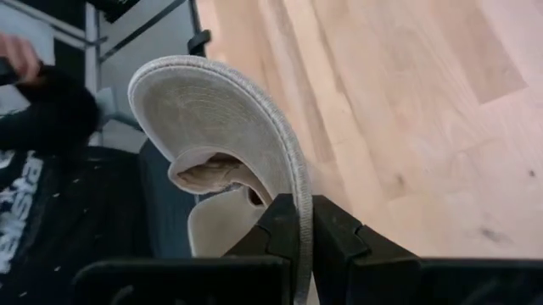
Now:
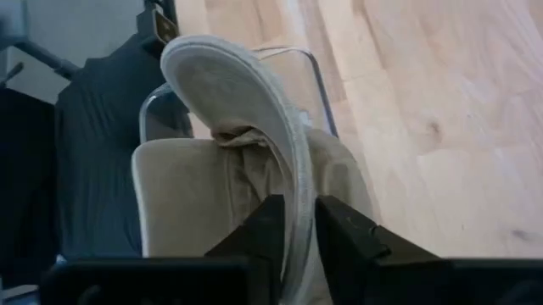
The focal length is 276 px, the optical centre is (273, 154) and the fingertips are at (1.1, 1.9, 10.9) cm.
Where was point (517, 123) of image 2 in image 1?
[463, 174]
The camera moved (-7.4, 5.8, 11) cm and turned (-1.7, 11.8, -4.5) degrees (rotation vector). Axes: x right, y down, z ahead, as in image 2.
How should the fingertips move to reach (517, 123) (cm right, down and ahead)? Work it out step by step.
In image 1: (463, 174)
Lens distortion: small
Corrected for the turn = (463, 174) rotated by (1.7, -11.8, 4.5) degrees = (387, 175)
Shift in x = 387 - 517 = -130 px
Pixels from centre = 387 - 273 = 114 px
Depth = (focal length · move right - pixels from centre · move ahead) / shift = (276 · (-7.4) - 114 · 11) / (-130) = (-2042.4 - 1254) / (-130) = -3296.4 / (-130) = 25.4 cm
Right of the camera ≈ 22.8 cm
Down from the camera ≈ -2.9 cm
Offset = (right, down, depth) - fingertips = (22.8, -2.9, 25.4) - (1.1, 1.9, 10.9) = (21.7, -4.8, 14.5) cm
Between the fingers? no
